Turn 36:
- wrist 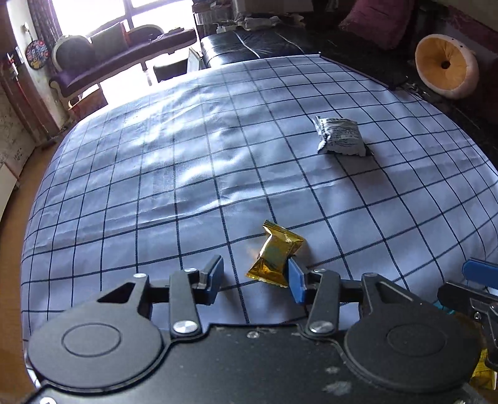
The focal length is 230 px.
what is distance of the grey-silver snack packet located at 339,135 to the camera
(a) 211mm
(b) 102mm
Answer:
(a) 211mm
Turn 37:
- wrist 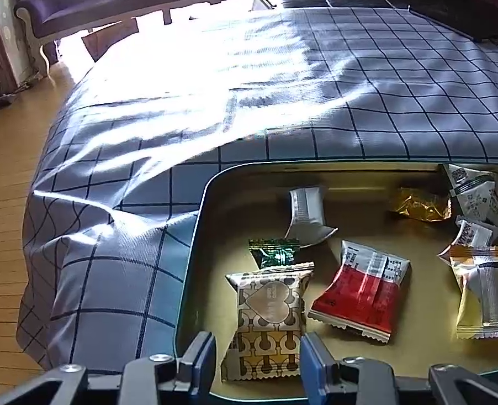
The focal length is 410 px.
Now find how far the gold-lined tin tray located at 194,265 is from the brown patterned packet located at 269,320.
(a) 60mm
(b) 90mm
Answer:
(a) 60mm
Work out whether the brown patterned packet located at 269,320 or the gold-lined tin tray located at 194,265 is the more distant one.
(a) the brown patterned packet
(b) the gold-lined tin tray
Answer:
(b) the gold-lined tin tray
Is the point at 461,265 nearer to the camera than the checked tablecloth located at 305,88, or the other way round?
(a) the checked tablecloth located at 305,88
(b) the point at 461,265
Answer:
(b) the point at 461,265
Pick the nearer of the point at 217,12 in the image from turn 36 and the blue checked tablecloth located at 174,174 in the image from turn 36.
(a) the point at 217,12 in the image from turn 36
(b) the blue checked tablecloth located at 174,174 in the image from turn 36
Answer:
(b) the blue checked tablecloth located at 174,174 in the image from turn 36
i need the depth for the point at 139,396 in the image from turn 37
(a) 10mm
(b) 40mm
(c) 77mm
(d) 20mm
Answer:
(c) 77mm
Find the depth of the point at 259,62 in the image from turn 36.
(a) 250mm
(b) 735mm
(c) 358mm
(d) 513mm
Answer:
(c) 358mm
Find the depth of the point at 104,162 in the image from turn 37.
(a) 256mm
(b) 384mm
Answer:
(b) 384mm
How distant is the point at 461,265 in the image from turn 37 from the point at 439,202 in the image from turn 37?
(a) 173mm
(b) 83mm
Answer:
(b) 83mm
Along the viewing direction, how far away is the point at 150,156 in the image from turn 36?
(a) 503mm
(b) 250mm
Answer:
(b) 250mm
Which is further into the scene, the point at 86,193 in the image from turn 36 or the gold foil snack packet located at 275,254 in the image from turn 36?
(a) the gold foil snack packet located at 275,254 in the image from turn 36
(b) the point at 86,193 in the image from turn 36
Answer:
(b) the point at 86,193 in the image from turn 36
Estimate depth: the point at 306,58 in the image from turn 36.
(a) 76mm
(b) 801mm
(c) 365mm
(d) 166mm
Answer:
(c) 365mm
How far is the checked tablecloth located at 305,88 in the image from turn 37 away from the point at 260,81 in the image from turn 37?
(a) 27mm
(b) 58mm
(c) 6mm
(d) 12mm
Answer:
(b) 58mm
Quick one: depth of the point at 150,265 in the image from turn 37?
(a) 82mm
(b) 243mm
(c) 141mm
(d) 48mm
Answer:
(b) 243mm
